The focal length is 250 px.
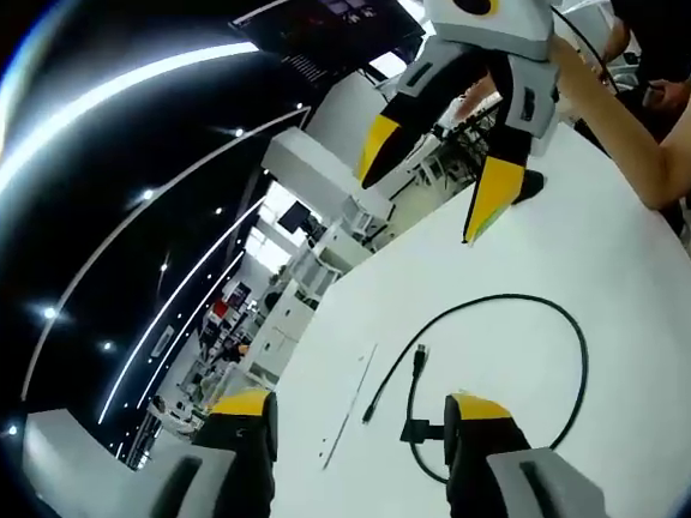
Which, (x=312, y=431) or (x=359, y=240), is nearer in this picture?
(x=312, y=431)

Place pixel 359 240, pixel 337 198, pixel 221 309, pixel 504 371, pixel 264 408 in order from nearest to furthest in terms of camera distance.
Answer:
pixel 264 408 → pixel 504 371 → pixel 359 240 → pixel 337 198 → pixel 221 309

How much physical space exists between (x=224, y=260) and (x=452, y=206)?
5.56m

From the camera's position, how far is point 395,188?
4618 millimetres

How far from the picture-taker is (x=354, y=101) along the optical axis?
388.0cm

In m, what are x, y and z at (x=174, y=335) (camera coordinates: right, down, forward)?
(-3.974, 1.680, 4.696)

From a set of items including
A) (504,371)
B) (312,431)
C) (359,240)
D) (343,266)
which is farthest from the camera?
(359,240)

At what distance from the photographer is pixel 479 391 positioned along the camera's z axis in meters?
0.24

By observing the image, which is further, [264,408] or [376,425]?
[376,425]

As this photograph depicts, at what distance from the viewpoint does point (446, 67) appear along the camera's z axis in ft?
0.40

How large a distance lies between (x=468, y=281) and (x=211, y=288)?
19.247 ft

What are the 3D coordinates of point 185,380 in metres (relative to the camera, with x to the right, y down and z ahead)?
(-3.834, 2.792, 4.611)

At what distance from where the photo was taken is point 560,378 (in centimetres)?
16.0

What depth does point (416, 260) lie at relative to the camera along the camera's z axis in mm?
626

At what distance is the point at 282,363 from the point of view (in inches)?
85.57

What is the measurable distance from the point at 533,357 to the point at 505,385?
44 millimetres

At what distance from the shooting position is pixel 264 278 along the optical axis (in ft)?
17.44

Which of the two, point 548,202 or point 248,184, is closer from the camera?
point 548,202

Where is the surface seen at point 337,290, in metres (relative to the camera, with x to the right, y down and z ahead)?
(-0.033, 0.133, 1.056)

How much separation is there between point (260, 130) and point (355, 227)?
2.10 meters

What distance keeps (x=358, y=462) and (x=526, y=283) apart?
1.208 feet

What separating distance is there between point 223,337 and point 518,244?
17.496 ft

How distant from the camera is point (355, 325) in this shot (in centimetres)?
67.8
